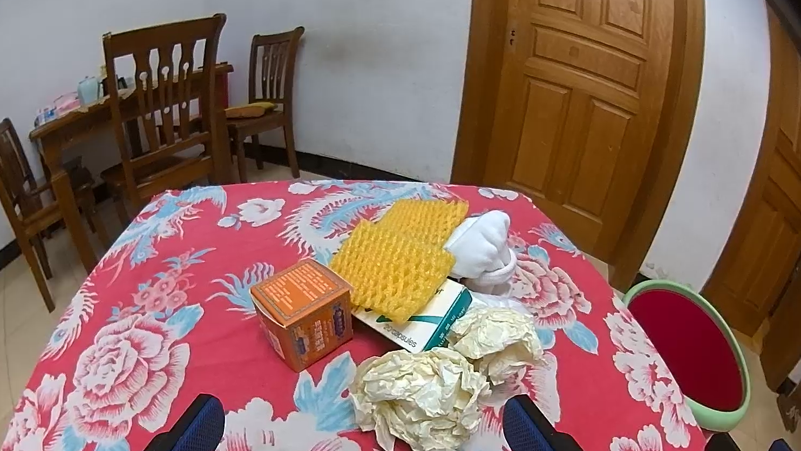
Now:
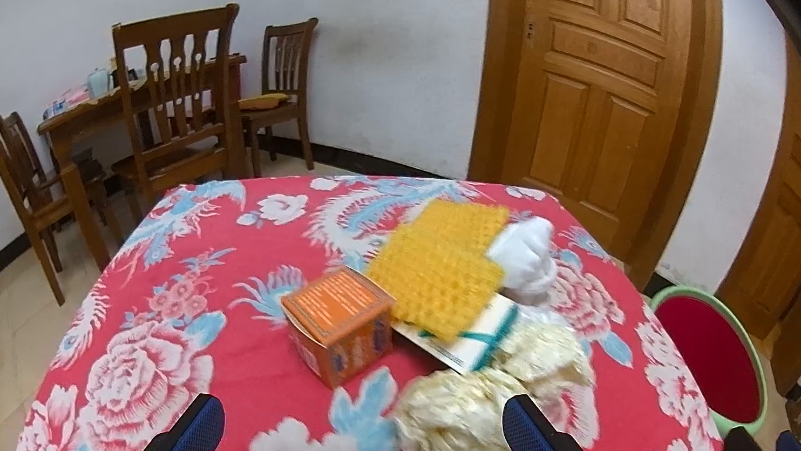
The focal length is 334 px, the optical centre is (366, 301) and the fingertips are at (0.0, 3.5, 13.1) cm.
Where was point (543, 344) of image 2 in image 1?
[491, 324]
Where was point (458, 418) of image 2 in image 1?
[405, 391]
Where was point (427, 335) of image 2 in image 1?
[383, 320]
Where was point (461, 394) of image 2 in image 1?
[409, 369]
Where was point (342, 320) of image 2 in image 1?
[302, 305]
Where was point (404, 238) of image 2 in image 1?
[364, 232]
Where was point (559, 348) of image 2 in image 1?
[508, 328]
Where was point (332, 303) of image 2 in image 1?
[295, 291]
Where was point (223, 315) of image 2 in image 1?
[201, 308]
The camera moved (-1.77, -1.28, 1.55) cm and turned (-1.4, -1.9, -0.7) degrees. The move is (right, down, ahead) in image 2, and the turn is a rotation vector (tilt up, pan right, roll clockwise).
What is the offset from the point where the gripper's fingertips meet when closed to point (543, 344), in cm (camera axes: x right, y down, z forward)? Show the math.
Same point in image 1: (491, 324)
Lens distortion: too large to triangulate
Depth by eye ≈ 15.3 cm
Right of the camera ≈ 9.0 cm
Down from the camera ≈ 2.2 cm
From the fingertips = (right, down, depth) - fingertips = (9.0, 2.2, 15.3) - (0.0, 3.5, 13.1) = (9.0, -1.3, 2.2) cm
Is that point where the fingertips would close? no
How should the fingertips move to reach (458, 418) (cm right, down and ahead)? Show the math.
Same point in image 1: (405, 391)
Lens distortion: too large to triangulate
Depth by eye ≈ 13.9 cm
Right of the camera ≈ 4.1 cm
Down from the camera ≈ 5.2 cm
From the fingertips = (right, down, depth) - fingertips = (4.1, 5.2, 13.9) - (0.0, 3.5, 13.1) = (4.1, 1.7, 0.8) cm
Is that point where the fingertips would close? no
